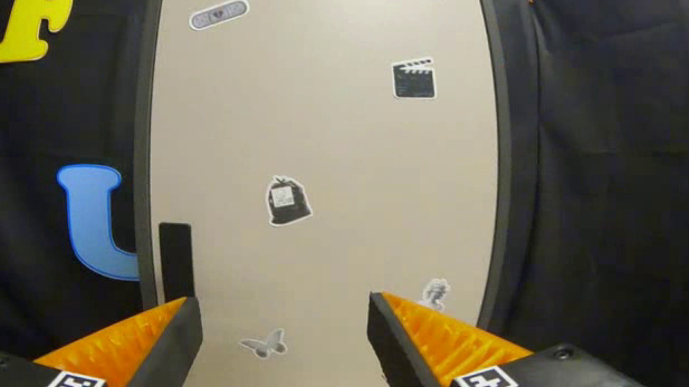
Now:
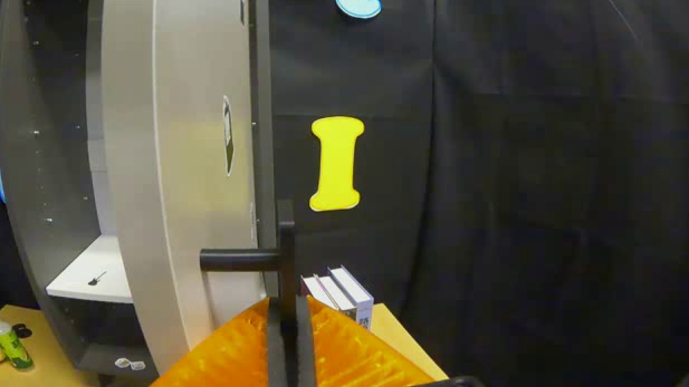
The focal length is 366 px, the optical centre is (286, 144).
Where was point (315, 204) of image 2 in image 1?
hidden
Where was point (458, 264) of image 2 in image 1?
[552, 317]
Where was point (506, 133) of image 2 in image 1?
[609, 187]
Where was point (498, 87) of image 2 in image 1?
[602, 143]
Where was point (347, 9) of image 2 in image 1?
hidden
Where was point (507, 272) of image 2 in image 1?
[599, 322]
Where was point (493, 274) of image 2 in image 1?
[585, 325]
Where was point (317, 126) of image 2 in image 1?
hidden
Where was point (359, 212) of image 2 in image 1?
hidden
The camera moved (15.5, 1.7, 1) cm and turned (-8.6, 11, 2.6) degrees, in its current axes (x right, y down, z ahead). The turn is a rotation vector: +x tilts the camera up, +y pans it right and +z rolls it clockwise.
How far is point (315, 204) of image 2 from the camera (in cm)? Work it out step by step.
Match in image 1: hidden, so can't triangulate
Estimated depth ≈ 117.2 cm
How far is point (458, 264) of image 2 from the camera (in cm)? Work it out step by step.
Match in image 1: (552, 317)
Lens distortion: too large to triangulate
Estimated depth ≈ 110.0 cm
